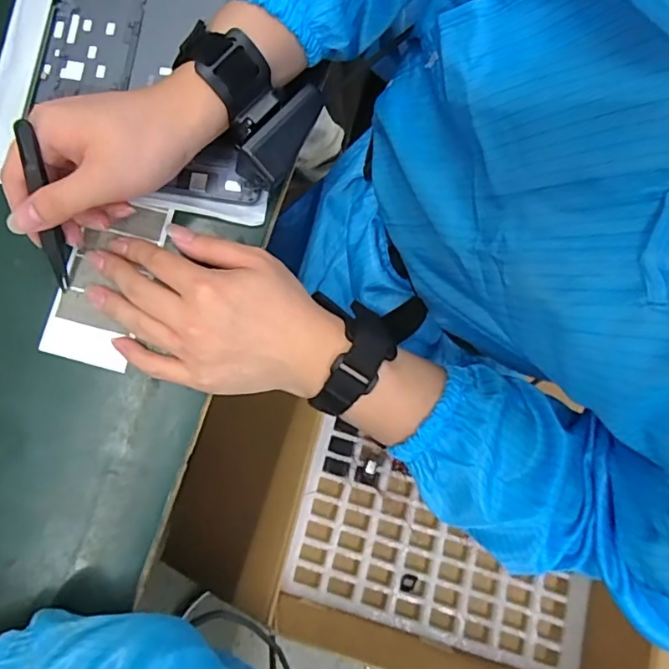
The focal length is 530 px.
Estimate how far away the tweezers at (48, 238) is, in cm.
31.1
